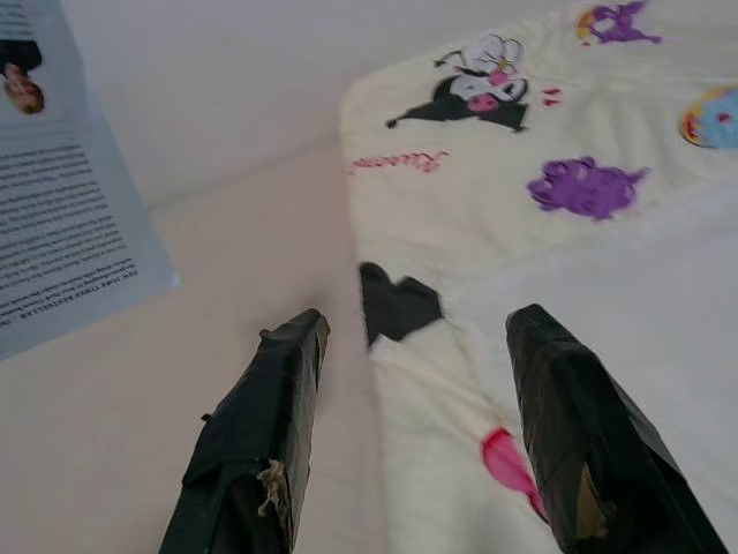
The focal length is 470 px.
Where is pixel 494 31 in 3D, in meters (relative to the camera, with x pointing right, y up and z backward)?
(0.207, 0.403, -0.781)

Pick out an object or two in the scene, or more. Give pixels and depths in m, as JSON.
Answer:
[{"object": "blanket", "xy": [554, 196], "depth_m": 0.477}]

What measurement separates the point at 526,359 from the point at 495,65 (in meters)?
0.742

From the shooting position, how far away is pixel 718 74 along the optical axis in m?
0.537

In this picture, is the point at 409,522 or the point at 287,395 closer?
the point at 287,395

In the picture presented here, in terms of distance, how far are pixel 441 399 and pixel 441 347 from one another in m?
0.047

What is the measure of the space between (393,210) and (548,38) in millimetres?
443

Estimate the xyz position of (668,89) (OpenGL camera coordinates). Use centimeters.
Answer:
(35.1, 21.5, -55.0)

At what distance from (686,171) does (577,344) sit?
1.490ft

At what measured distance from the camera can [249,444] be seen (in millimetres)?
64

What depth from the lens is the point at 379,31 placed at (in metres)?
0.796

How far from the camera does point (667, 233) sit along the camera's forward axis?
0.348 meters

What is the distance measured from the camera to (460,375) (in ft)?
1.193

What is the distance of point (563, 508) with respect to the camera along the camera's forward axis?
0.244ft

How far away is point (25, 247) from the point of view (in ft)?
0.666

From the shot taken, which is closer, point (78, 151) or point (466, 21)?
point (78, 151)

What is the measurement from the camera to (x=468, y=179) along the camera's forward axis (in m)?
0.557

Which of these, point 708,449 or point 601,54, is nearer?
point 708,449
